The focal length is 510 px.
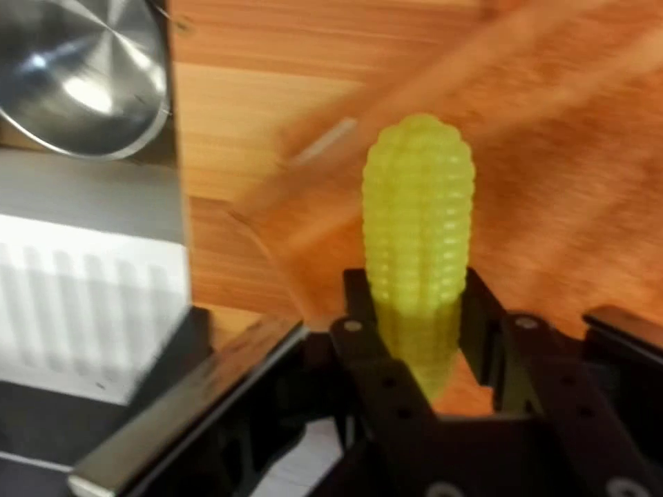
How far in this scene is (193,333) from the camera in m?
0.26

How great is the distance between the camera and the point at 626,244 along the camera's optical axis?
19.5 cm

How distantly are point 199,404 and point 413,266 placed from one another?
0.07 meters

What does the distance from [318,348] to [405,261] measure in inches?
1.29

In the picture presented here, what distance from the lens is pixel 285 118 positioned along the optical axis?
223 mm

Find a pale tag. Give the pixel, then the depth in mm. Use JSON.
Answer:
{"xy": [325, 141], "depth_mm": 213}

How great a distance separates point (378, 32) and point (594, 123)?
0.09 meters

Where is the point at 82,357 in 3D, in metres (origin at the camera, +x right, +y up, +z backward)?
(-0.152, -0.067, -0.311)

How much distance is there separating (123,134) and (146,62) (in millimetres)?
44

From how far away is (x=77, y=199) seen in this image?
0.926 ft

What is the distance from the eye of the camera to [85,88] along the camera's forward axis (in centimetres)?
31.1

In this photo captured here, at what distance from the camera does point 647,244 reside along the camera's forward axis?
19.3 centimetres

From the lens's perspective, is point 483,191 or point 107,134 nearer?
point 483,191

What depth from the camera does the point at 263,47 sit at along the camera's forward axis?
21.2 cm

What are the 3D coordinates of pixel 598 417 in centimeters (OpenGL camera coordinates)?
(4.3, -2.7, -8.2)

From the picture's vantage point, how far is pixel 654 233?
0.626 ft

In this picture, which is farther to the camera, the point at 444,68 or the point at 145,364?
the point at 145,364

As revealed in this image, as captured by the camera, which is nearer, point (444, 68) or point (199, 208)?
point (444, 68)
